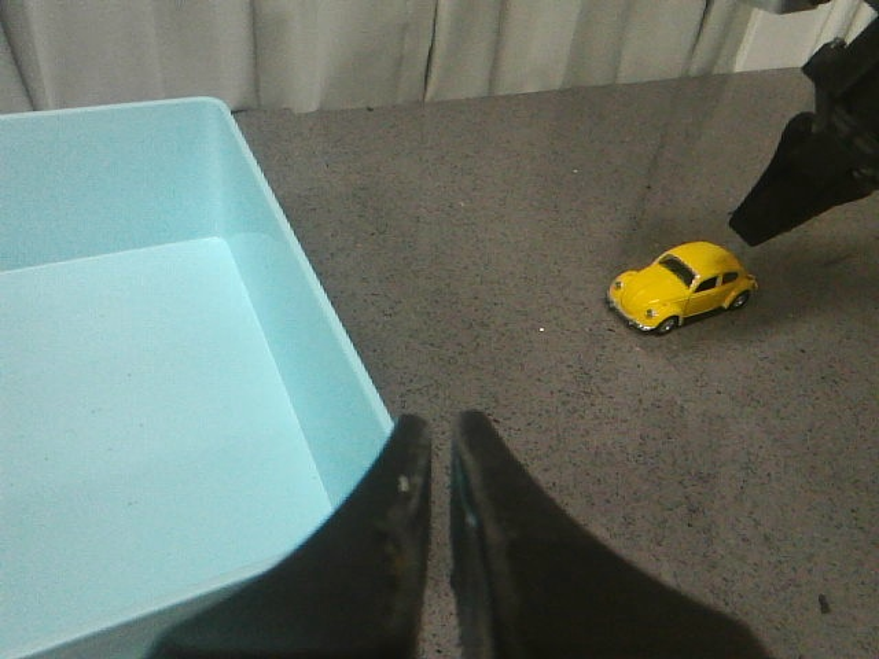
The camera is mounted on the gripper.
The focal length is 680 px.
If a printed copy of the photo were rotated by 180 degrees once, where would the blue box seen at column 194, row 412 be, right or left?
right
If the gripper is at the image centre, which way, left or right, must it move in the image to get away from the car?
left
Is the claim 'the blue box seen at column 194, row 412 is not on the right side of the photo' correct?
yes
